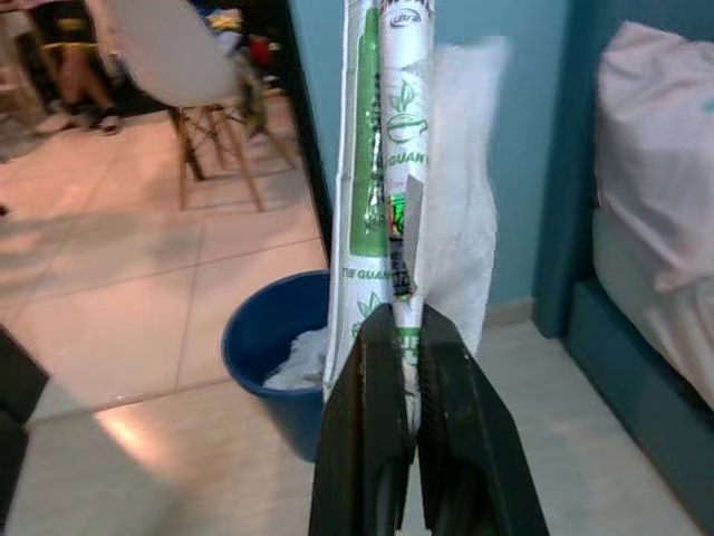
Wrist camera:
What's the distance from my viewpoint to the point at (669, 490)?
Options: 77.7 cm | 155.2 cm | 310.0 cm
77.7 cm
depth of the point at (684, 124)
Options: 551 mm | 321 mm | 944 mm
551 mm
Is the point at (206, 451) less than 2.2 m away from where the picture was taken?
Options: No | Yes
Yes
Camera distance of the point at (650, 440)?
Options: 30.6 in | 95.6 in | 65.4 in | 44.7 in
30.6 in
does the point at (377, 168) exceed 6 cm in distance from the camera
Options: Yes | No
Yes
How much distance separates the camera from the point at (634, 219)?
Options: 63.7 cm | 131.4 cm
63.7 cm
